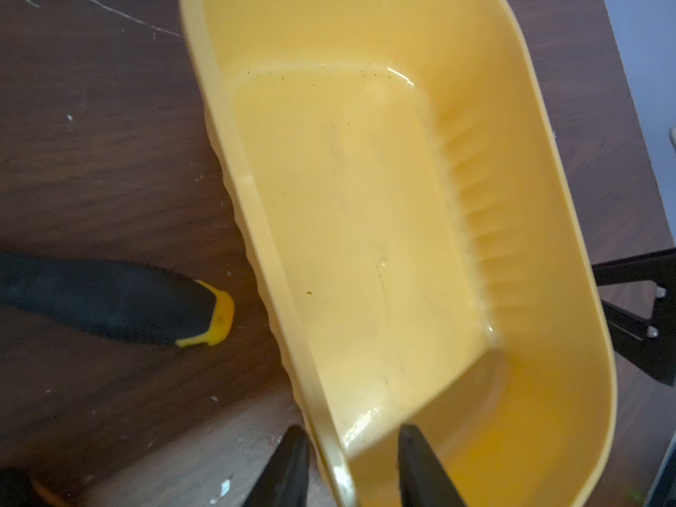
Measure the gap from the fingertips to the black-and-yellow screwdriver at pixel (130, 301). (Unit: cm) approx 8.0 cm
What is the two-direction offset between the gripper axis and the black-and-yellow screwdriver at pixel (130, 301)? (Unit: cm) left by 7.1 cm, then up by 3.0 cm
